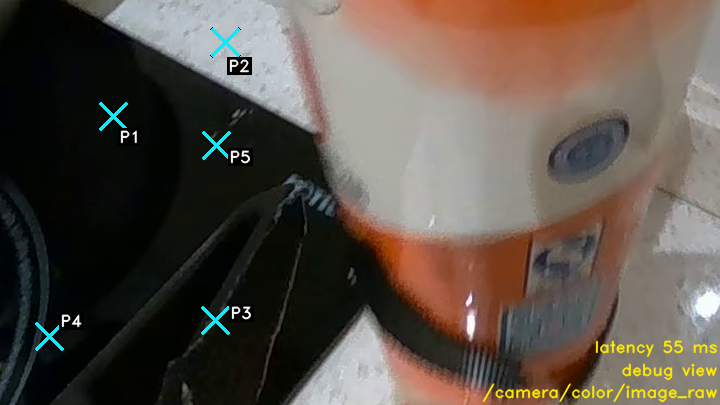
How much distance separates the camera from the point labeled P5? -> 28.0 centimetres
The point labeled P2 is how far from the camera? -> 32.0 centimetres
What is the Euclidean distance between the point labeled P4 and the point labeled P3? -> 17.2 centimetres
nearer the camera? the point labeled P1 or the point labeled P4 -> the point labeled P4
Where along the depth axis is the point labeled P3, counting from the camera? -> 9.4 centimetres
